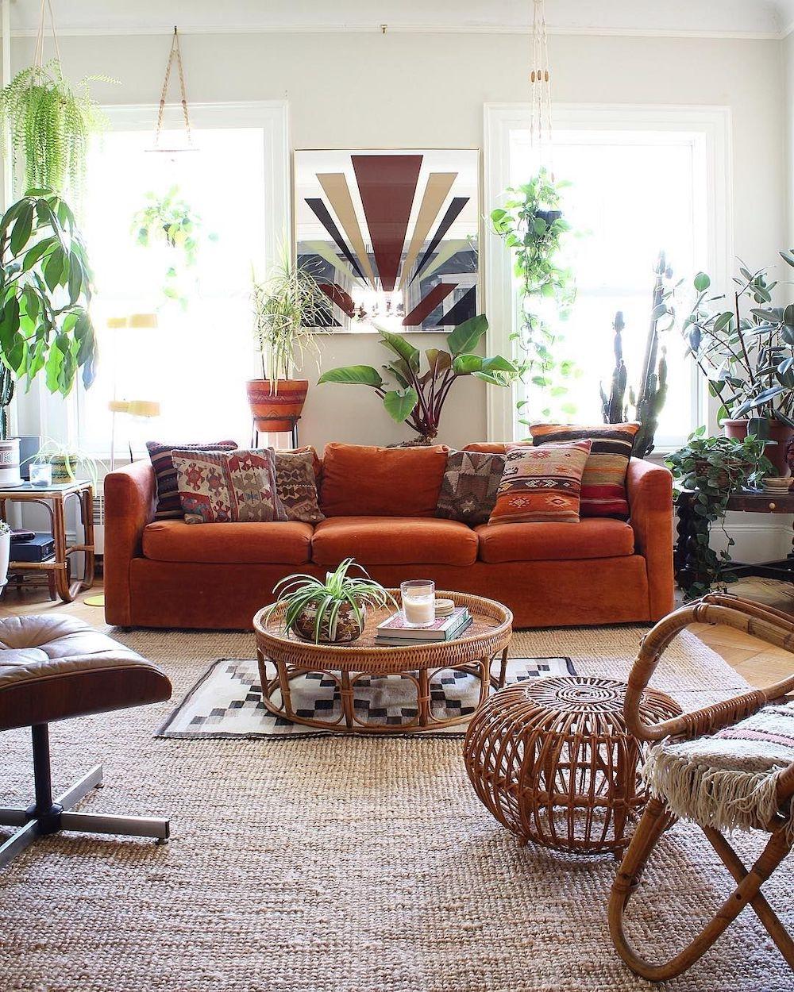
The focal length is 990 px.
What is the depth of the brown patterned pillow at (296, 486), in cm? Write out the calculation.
Edges: (293, 450), (303, 522)
True size ~ 34.1 cm
Size in pixels = sqrt((303 - 293)**2 + (522 - 450)**2) = 73 px
Distance from the camera = focal length * true size / size in pixels = 990 * 34.1 / 73 = 462.5 cm
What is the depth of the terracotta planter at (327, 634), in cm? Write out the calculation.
Edges: (292, 625), (364, 622)
True size ~ 22.2 cm
Size in pixels = sqrt((364 - 292)**2 + (625 - 622)**2) = 72 px
Distance from the camera = focal length * true size / size in pixels = 990 * 22.2 / 72 = 305.2 cm
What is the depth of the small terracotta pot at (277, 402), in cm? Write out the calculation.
Edges: (246, 390), (307, 390)
True size ~ 31.8 cm
Size in pixels = 307 - 246 = 61 px
Distance from the camera = focal length * true size / size in pixels = 990 * 31.8 / 61 = 516.1 cm
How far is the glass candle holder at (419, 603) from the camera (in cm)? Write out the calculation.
Edges: (417, 579), (417, 627)
True size ~ 14.6 cm
Size in pixels = 627 - 579 = 48 px
Distance from the camera = focal length * true size / size in pixels = 990 * 14.6 / 48 = 301.1 cm
